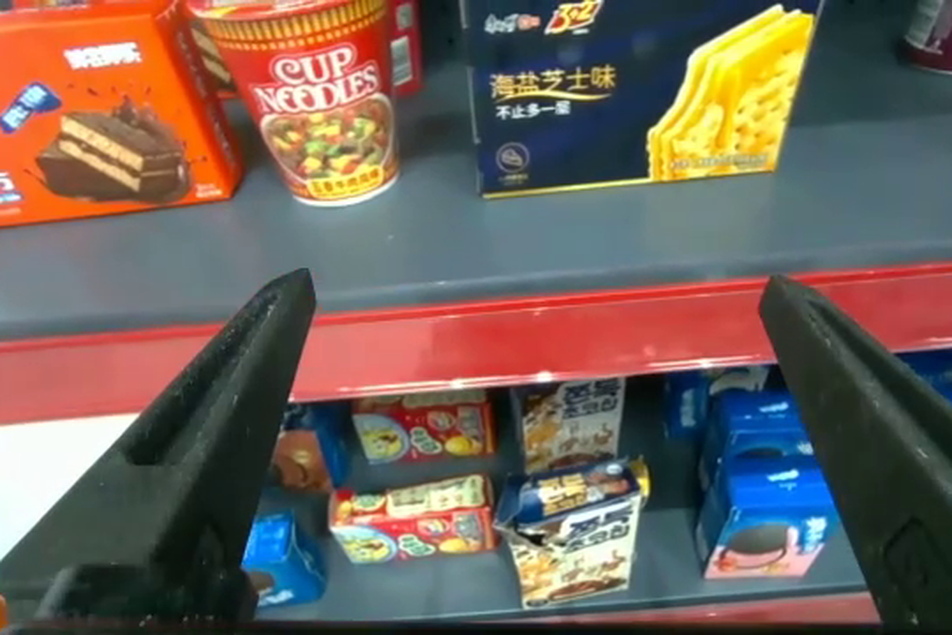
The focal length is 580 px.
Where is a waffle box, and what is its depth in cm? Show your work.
Position in the image: (635, 90)
Edge pixels: (471, 98), (792, 98)
Size in the image = 792 − 471 = 321 px
True size ≈ 16.2 cm
Depth = focal length × true size / size in the image = 580 × 16.2 / 321 = 29.3 cm
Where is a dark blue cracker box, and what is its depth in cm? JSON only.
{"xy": [767, 514], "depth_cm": 50.0}
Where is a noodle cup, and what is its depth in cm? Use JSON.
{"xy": [305, 46], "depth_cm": 25.6}
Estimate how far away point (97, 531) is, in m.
0.068
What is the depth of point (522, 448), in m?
0.627
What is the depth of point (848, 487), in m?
0.095
